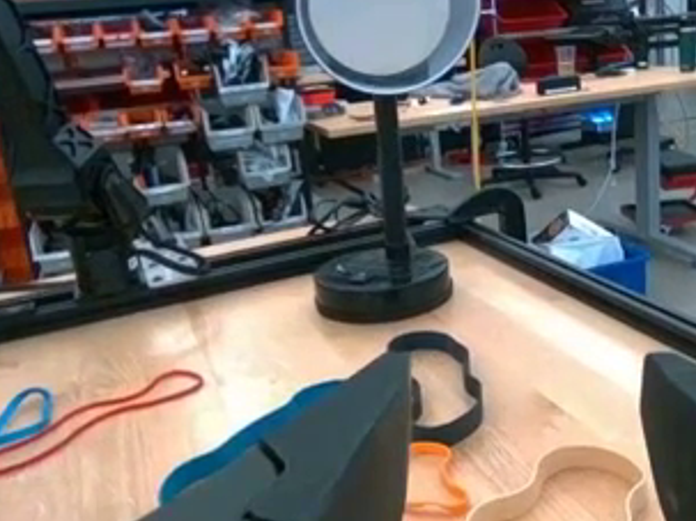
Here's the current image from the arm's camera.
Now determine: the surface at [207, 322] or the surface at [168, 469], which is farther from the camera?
the surface at [207, 322]
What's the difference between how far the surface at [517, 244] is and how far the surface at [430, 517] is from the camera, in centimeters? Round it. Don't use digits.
thirty-five centimetres
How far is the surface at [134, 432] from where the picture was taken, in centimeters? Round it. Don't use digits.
fifty-two centimetres
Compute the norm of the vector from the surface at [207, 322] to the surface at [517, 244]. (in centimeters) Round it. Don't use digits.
thirty centimetres
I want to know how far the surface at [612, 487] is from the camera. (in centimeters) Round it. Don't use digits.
thirty-seven centimetres
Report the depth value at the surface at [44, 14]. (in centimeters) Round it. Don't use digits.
two hundred ten centimetres
